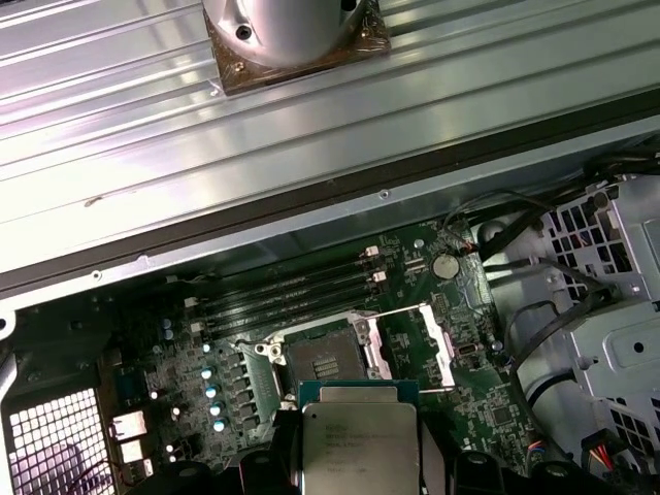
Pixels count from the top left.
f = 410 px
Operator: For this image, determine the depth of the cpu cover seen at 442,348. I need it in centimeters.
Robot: 31.6 cm
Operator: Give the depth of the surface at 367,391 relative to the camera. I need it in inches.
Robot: 5.9 in
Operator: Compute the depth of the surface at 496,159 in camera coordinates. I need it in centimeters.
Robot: 18.7 cm
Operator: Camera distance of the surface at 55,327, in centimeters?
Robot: 22.9 cm
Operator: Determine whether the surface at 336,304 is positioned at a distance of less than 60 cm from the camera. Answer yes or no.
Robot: Yes
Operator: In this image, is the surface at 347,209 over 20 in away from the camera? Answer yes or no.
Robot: No
